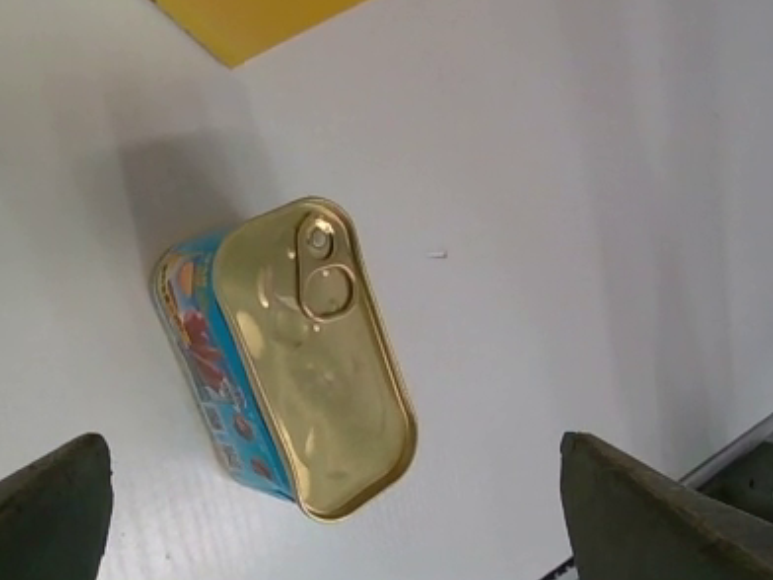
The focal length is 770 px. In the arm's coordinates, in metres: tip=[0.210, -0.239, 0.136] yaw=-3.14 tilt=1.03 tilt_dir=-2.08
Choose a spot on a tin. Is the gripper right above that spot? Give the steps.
Tin: pixel (267, 306)
Going straight down, the gripper lands at: (91, 408)
Offset right in the picture ≈ 0.037 m
Offset up in the picture ≈ 0.031 m
Picture right, in the arm's axes = (cos(yaw), sin(yaw)) = (cos(-3.14), sin(-3.14)) = (-1.000, -0.002)
Picture up, in the arm's axes = (-sin(yaw), cos(yaw)) = (0.002, -1.000)
Move = offset right × picture right + offset up × picture up = 0.037 × (-1.000, -0.002) + 0.031 × (0.002, -1.000) = (-0.037, -0.031) m
New position = tip + move = (0.210, -0.239) + (-0.037, -0.031) = (0.173, -0.270) m
Distance to move = √((-0.037)² + (-0.031)²) = 0.048 m
Lined up (within 0.02 m)? 0.048 ≥ 0.02, so no
